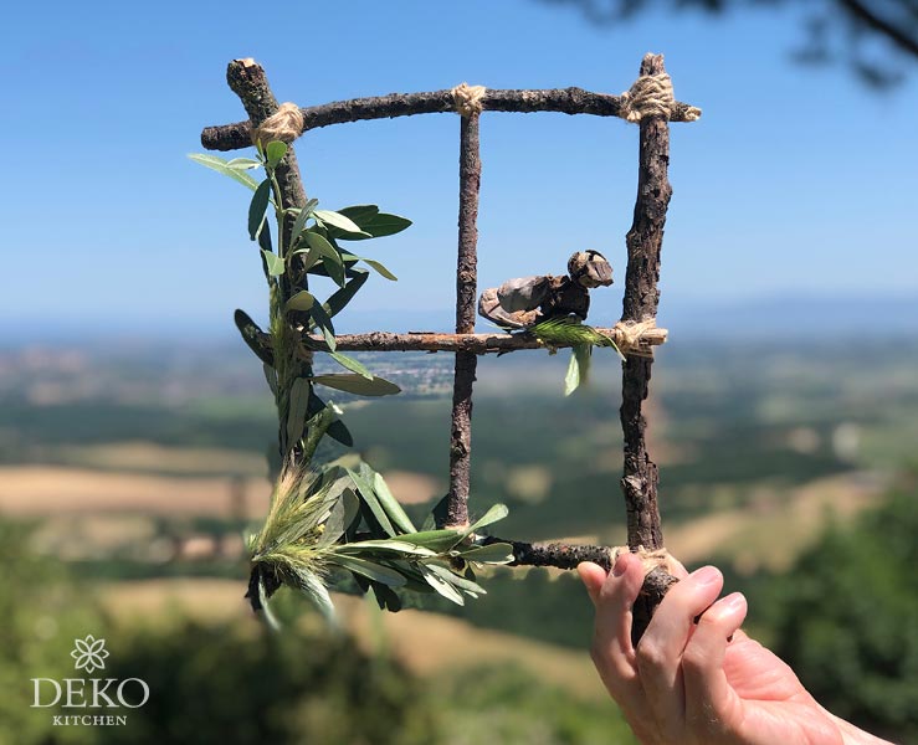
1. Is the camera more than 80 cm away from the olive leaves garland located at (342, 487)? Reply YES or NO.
NO
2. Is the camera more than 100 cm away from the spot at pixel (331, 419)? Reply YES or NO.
NO
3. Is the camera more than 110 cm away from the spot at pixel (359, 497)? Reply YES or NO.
NO
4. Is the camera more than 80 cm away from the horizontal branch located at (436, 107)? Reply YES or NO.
NO
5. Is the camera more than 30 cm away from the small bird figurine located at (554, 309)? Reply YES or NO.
YES
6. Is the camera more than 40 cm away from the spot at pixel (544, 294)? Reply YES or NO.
YES
